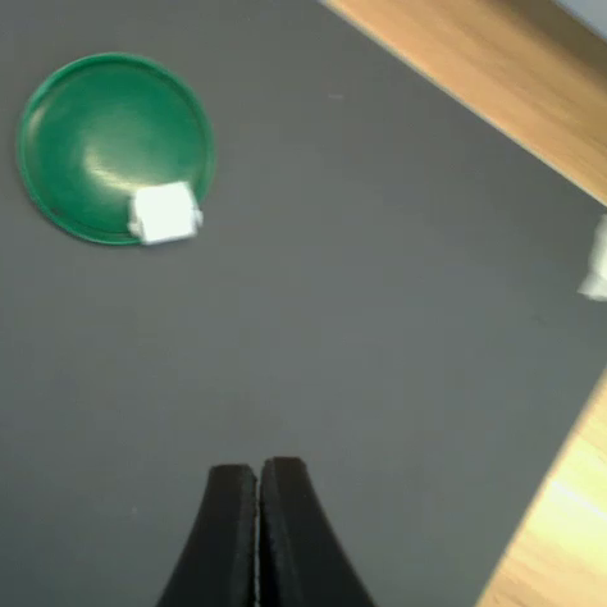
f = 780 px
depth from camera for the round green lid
I'd estimate 347 mm.
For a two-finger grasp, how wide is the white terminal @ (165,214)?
Maybe 31 mm.
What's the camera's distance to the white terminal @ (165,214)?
The white terminal @ (165,214) sits about 347 mm away.
